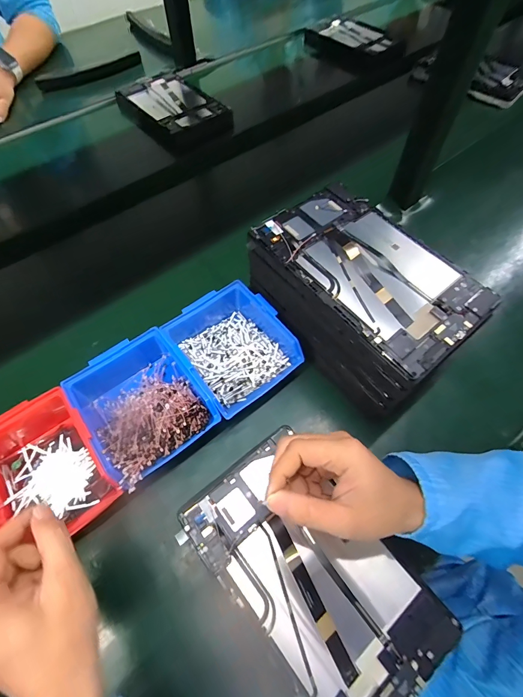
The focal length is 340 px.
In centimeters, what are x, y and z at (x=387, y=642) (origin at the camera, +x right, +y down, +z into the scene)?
(11.2, 26.2, 30.2)

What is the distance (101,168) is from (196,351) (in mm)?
1664

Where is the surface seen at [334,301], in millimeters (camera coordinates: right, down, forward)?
(75, -48, 347)

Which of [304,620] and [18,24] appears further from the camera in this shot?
[18,24]

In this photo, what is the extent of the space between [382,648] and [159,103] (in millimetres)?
985

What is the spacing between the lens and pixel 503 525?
0.290 m

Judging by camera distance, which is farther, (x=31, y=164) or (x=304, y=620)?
(x=31, y=164)

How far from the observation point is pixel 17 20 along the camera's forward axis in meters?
0.813

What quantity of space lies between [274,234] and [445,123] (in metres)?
0.329

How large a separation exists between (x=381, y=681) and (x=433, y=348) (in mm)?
293

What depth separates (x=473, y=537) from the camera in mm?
295

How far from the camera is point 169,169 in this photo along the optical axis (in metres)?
0.759

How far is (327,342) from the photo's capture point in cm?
38.9

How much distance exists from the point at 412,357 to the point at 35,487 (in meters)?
0.413

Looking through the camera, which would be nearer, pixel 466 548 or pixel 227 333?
pixel 466 548

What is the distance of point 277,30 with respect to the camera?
1119 millimetres

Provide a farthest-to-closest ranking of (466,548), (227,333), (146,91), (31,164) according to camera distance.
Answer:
(31,164) → (146,91) → (227,333) → (466,548)

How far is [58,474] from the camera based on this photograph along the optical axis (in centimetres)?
37.3

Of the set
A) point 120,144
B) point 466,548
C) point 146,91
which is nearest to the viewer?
point 466,548

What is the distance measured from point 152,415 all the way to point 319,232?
0.283 meters

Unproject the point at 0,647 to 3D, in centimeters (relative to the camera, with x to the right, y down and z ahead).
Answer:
(-16.5, 18.9, 21.4)

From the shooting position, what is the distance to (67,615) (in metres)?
0.233

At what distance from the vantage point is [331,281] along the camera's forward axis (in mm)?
361
